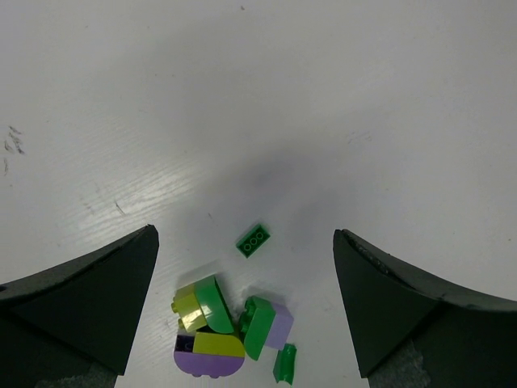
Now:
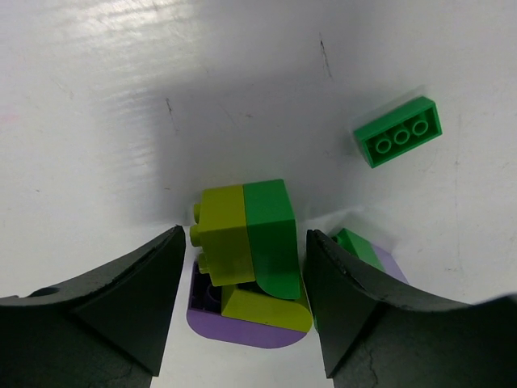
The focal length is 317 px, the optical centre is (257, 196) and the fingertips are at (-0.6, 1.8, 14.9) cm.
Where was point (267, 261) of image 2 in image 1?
[211, 310]
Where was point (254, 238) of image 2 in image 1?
[200, 297]
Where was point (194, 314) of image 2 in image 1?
[177, 353]
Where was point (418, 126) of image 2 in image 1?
[258, 235]
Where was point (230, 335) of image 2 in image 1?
[200, 368]
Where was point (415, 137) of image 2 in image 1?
[260, 240]
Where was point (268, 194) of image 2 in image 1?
[205, 281]
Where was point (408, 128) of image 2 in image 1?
[254, 237]
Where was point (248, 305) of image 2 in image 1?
[205, 341]
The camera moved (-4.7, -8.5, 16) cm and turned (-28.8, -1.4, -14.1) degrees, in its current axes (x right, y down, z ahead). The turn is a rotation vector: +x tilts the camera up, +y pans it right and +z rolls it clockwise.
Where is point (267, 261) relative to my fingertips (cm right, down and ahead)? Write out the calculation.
Match in image 1: (211, 310)
Lens distortion: small
With the camera's turn undone = (211, 310) rotated by (28.8, 1.4, 14.1) degrees = (215, 134)
Disparity in y = 134 - 261 = -127 px
Pixels from centre = 134 - 196 = -62 px
Depth = (focal length * move down - pixels from centre * move ahead) / disparity = (317 * (-8.5) - (-62) * 16) / (-127) = (-2694.5 - (-992)) / (-127) = -1702.5 / (-127) = 13.4 cm
Right of the camera = (x - centre x) * depth / focal length = (267 - 257) * 13.4 / 317 = 0.4 cm
Down from the camera = (y - centre y) * depth / focal length = (261 - 196) * 13.4 / 317 = 2.7 cm
From the fingertips = (right, down, depth) - fingertips = (0.4, 2.7, 13.4) - (-0.6, 1.8, 14.9) = (1.0, 0.9, -1.5) cm
If I closed now, would that point be between the fingertips? yes
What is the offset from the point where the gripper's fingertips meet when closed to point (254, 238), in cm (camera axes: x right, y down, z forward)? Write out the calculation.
Match in image 1: (200, 297)
Lens distortion: small
With the camera's turn undone = (200, 297) rotated by (28.8, 1.4, 14.1) degrees = (206, 119)
Disparity in y = 119 - 238 = -119 px
Pixels from centre = 119 - 196 = -77 px
Depth = (focal length * move down - pixels from centre * move ahead) / disparity = (317 * (-8.5) - (-77) * 16) / (-119) = (-2694.5 - (-1232)) / (-119) = -1462.5 / (-119) = 12.3 cm
Right of the camera = (x - centre x) * depth / focal length = (254 - 257) * 12.3 / 317 = -0.1 cm
Down from the camera = (y - centre y) * depth / focal length = (238 - 196) * 12.3 / 317 = 1.6 cm
From the fingertips = (right, down, depth) - fingertips = (-0.1, 1.6, 12.3) - (-0.6, 1.8, 14.9) = (0.5, -0.2, -2.6) cm
If I closed now, would that point be between the fingertips? no
